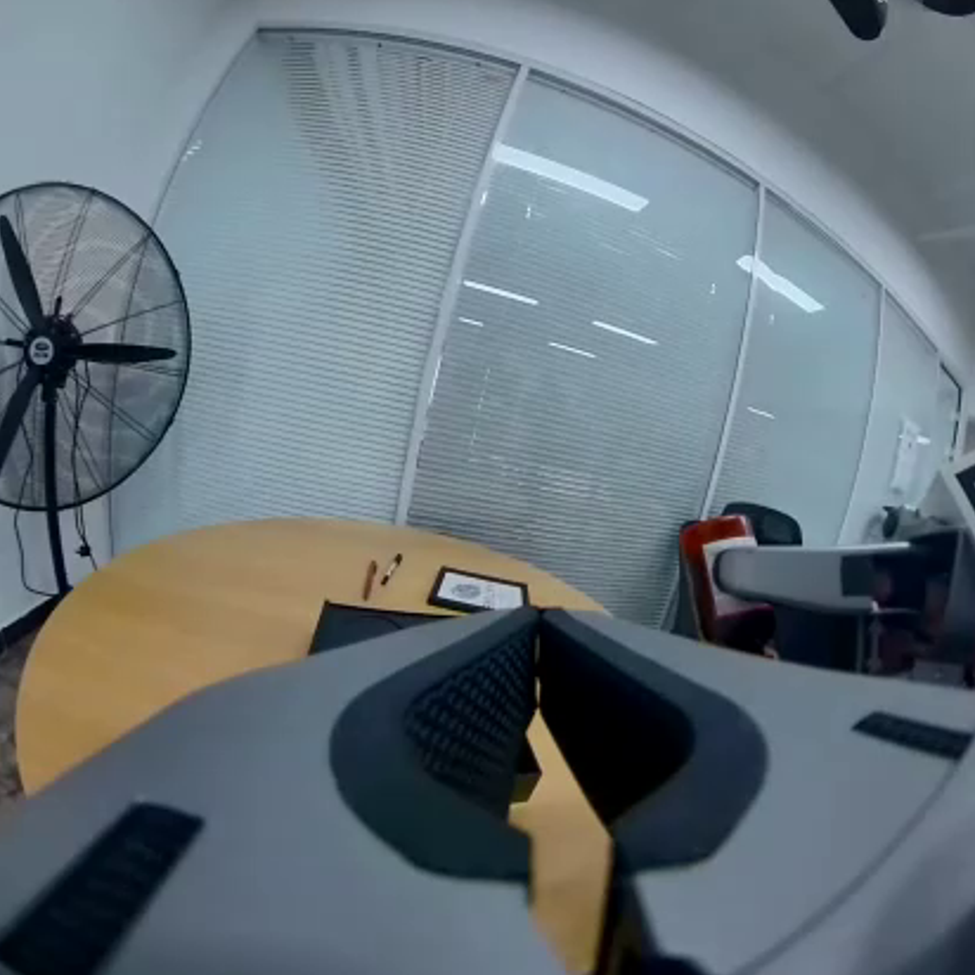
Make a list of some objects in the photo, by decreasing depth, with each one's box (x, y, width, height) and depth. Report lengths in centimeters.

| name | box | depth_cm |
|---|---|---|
| black office chair | [722, 502, 80, 42] | 110.2 |
| black framed tablet | [428, 566, 102, 47] | 69.9 |
| red chair | [679, 516, 97, 137] | 16.4 |

